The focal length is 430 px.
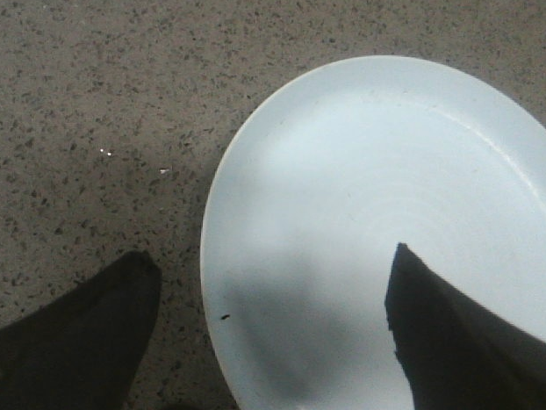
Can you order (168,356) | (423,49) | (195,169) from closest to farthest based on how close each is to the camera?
(168,356) < (195,169) < (423,49)

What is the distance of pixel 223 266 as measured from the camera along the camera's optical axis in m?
0.167

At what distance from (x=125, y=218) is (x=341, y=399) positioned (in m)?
0.111

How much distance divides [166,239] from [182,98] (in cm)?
6.5

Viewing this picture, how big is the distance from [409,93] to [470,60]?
5.7 centimetres

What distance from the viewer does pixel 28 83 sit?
7.06 inches

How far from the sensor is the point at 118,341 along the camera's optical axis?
0.301ft

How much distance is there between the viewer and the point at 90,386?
8.3cm

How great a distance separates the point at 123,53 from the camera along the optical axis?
19.3cm

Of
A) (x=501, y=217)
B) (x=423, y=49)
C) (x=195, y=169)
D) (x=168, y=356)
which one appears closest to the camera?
(x=168, y=356)

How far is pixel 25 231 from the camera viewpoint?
163 millimetres

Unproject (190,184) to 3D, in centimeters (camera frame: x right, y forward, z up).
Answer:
(-3.5, 18.3, 0.9)

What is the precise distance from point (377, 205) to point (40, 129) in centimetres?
14.8

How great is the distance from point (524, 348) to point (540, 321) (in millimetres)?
156

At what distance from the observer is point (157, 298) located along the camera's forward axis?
0.112m

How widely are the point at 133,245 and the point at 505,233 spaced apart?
0.567 ft

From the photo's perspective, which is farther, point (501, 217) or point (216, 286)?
point (501, 217)

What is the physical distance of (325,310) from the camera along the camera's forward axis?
18.1cm

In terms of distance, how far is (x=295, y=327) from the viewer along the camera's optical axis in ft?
0.578

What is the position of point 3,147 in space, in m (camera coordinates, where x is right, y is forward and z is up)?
(-0.106, 0.170, 0.022)

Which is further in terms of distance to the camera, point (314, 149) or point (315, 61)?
point (315, 61)

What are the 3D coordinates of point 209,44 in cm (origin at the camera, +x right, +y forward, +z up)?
(-3.1, 20.5, 7.7)
